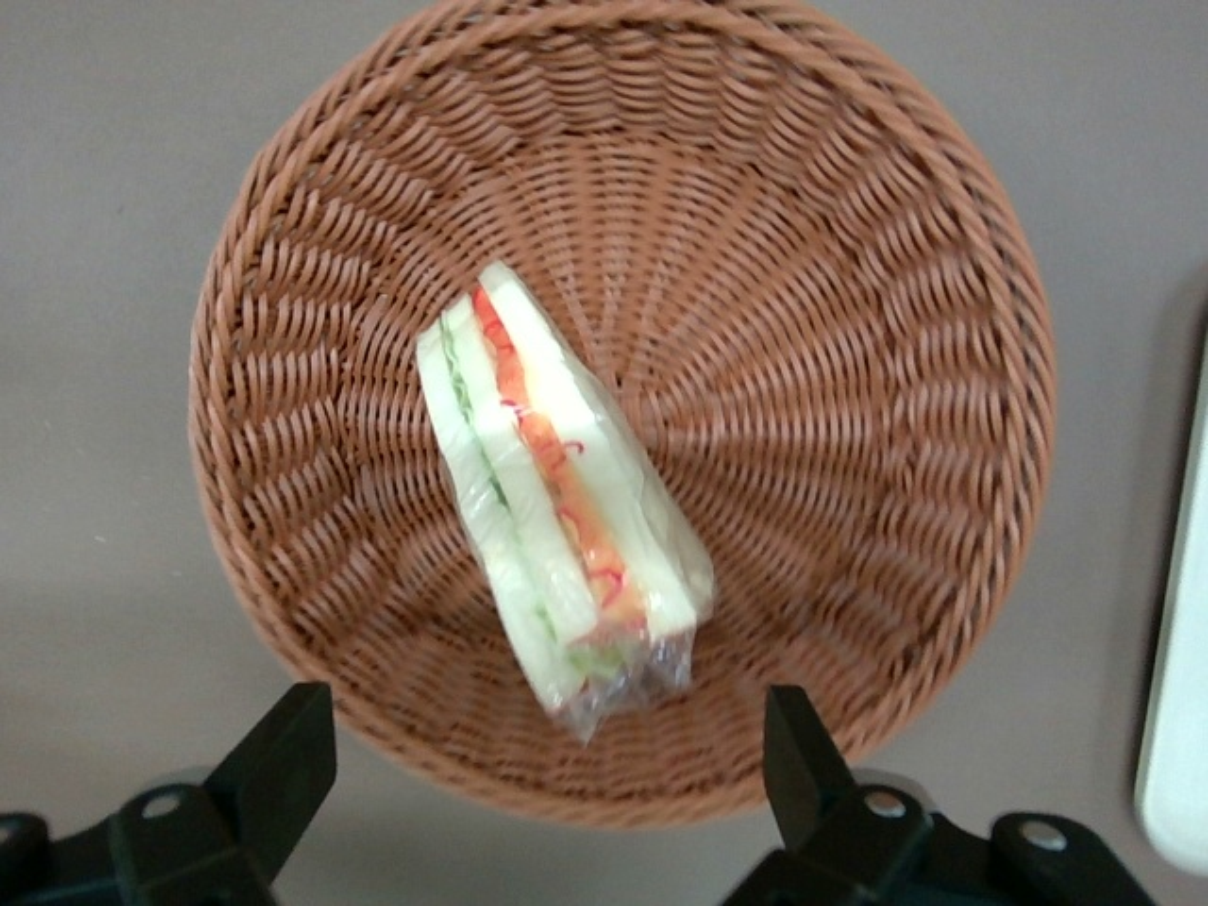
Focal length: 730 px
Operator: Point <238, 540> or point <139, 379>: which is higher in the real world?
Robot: point <238, 540>
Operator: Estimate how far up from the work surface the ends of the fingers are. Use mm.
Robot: 149 mm
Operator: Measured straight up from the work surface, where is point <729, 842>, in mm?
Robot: 0 mm
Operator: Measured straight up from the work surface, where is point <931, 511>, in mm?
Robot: 34 mm
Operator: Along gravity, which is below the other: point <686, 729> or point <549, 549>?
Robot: point <686, 729>
